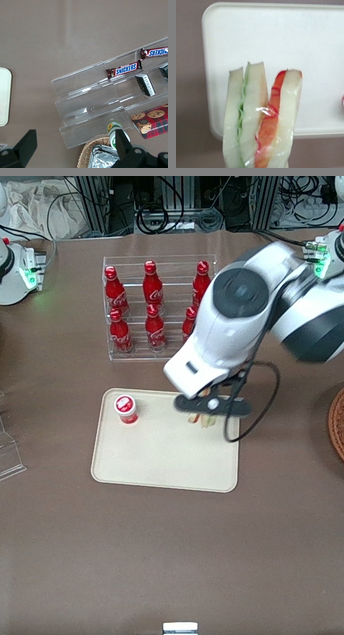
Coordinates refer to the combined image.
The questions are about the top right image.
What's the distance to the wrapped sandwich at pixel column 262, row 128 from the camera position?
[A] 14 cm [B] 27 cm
[A] 14 cm

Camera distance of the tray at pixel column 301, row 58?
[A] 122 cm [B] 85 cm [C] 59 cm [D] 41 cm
[D] 41 cm

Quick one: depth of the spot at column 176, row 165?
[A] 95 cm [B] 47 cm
[B] 47 cm

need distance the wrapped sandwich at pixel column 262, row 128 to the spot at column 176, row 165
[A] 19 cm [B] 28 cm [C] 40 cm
[C] 40 cm

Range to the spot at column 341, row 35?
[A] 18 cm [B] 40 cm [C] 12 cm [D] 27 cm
[B] 40 cm

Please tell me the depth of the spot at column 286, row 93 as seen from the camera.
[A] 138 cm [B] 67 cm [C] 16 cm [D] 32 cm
[C] 16 cm

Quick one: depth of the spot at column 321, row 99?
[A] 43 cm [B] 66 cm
[A] 43 cm

